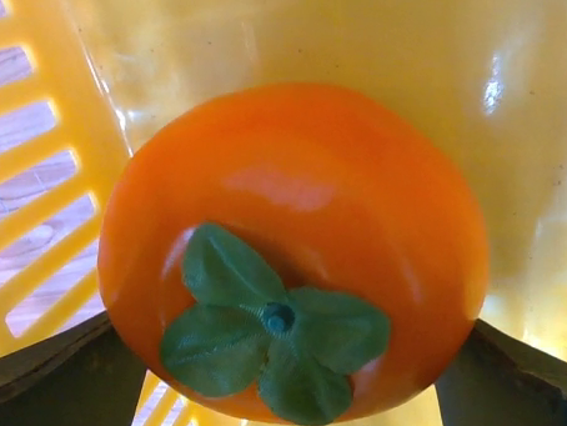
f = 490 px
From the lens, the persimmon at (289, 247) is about 3.6 in away.
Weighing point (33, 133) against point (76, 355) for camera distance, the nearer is point (76, 355).
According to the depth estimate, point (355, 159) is 3.6 in from the camera.
